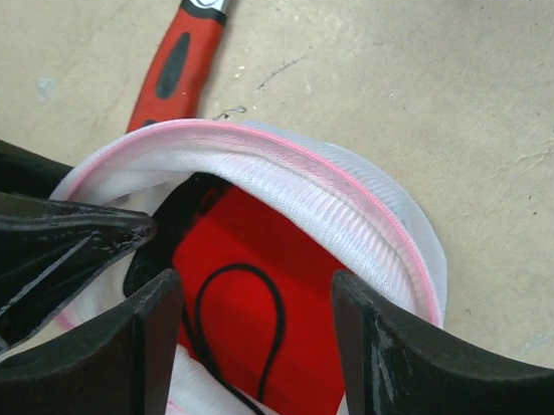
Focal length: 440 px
Give the along-axis distance from the fingertip plane to the red bra near (x=299, y=246). Measure in centimetres.
5.2
Camera view: the red bra near (x=299, y=246) left or right of the gripper?
right
